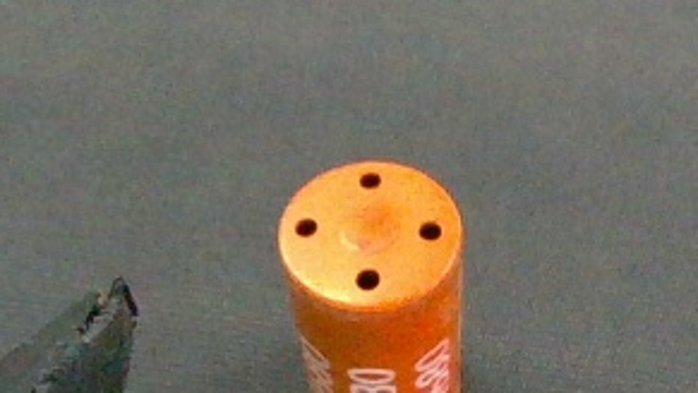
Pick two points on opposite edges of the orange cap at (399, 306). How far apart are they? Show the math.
Actual size: about 4.1 cm
Edge pixels: (293, 306), (459, 306)
Apparent size = 459 - 293 = 166 px
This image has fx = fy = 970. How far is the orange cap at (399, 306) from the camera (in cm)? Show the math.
Distance from the camera = focal length * actual size / apparent size = 970 * 4.1 / 166 = 24.0 cm
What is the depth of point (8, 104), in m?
0.385
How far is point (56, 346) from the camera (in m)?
0.091
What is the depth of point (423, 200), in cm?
24.4
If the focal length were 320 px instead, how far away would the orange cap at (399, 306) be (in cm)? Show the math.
Distance from the camera = focal length * actual size / apparent size = 320 * 4.1 / 166 = 7.9 cm
